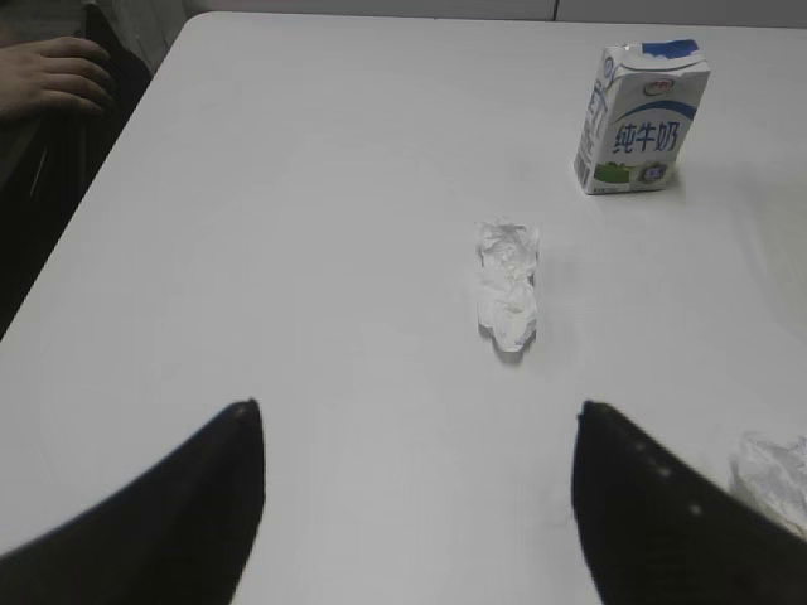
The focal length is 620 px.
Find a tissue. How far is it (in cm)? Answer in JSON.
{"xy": [508, 246], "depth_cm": 41.6}
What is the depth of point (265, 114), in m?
0.552
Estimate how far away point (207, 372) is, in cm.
38.3
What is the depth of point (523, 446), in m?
0.348
